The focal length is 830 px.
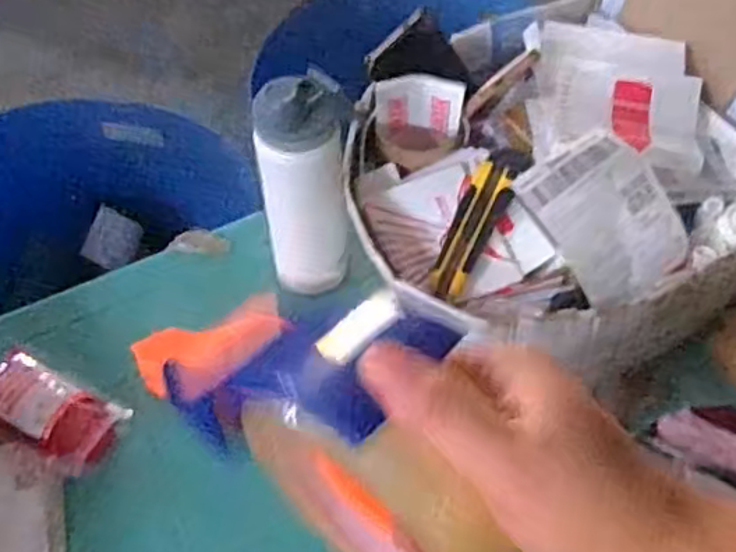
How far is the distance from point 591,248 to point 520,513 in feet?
1.39

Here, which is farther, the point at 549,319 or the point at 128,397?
the point at 128,397

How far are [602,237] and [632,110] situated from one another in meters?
0.18

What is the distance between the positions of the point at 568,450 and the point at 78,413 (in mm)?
568

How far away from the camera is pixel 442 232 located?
2.466 ft

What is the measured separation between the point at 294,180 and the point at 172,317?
0.804ft

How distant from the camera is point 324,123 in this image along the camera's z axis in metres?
0.68

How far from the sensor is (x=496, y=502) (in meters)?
0.26

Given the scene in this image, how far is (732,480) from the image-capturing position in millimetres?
710

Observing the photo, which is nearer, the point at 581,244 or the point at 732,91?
the point at 581,244

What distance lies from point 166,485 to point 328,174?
0.30 m

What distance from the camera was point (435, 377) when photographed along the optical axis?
0.872 ft

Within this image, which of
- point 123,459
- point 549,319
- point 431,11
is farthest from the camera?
point 431,11

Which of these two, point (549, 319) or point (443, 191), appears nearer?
point (549, 319)

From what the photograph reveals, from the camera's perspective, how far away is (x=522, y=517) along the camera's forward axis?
0.26 meters

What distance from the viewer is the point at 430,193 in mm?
766

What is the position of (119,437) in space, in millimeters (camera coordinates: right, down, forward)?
(-221, 143, 725)

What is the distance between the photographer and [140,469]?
712 millimetres

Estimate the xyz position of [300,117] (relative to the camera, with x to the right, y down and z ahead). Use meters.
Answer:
(-0.054, -0.127, 0.661)

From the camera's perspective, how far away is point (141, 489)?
2.309 feet

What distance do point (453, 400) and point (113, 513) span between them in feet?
1.72

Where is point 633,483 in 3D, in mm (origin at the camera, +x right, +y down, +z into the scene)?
(83, 65, 264)

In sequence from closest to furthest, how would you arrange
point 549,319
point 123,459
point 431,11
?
point 549,319, point 123,459, point 431,11
